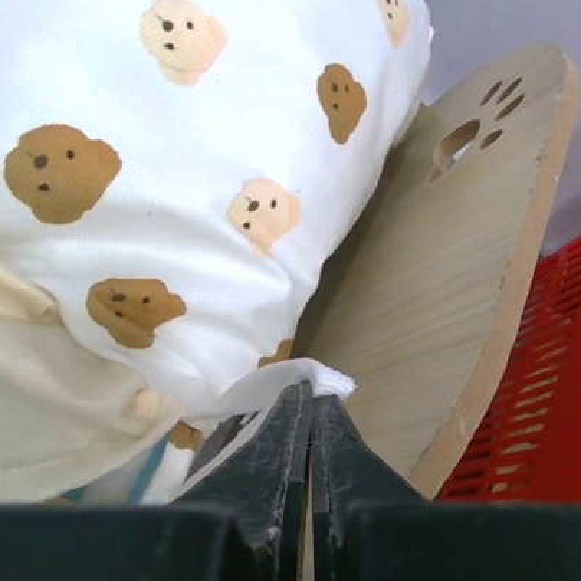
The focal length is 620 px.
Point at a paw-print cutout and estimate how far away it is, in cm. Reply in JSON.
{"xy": [502, 99], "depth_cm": 35.3}
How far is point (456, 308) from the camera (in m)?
0.246
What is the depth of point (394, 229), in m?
0.371
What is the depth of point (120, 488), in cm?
23.2
